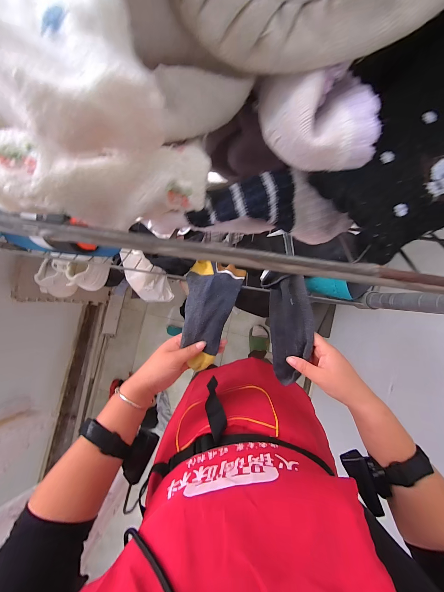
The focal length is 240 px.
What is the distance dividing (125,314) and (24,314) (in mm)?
543

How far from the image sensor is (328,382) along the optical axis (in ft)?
1.187

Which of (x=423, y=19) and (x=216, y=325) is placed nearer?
(x=423, y=19)

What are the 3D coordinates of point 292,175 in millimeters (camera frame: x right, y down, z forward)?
(33, -56, 110)

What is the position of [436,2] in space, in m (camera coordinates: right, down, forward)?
(0.068, -0.093, 0.075)

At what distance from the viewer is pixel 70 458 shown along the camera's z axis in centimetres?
32.5

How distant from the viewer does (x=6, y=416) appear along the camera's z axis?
0.639 metres

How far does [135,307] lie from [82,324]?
0.937 feet

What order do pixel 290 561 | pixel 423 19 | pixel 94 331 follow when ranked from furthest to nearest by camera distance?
pixel 94 331 → pixel 290 561 → pixel 423 19

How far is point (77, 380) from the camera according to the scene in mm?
1332

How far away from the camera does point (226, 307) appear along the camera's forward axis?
0.417m

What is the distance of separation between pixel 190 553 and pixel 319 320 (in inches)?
44.02

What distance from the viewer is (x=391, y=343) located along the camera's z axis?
736mm

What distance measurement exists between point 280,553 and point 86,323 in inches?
54.33

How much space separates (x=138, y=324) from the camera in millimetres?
1458

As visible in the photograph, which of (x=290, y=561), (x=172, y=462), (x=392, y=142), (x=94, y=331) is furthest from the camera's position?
(x=94, y=331)

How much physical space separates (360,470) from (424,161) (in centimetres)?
39.4

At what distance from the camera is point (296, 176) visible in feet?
0.363

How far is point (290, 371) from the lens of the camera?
0.407 metres

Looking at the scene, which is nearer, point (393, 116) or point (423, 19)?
point (423, 19)

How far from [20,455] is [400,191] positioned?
0.860 m

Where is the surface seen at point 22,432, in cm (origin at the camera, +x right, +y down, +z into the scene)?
(-51.7, 35.4, 61.3)

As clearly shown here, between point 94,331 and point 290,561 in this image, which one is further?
point 94,331
